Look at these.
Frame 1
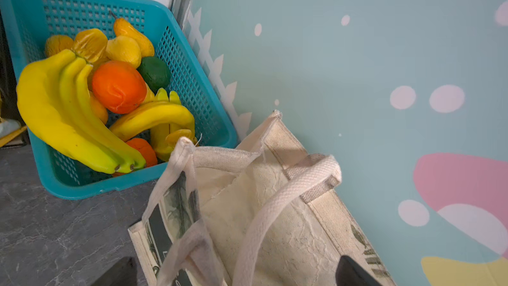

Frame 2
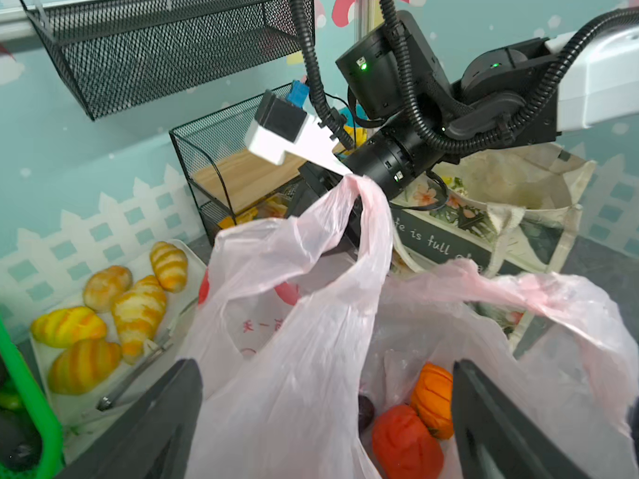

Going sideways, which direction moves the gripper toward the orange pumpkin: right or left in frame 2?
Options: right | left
right
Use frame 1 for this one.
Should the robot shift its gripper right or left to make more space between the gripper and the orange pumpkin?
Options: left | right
right
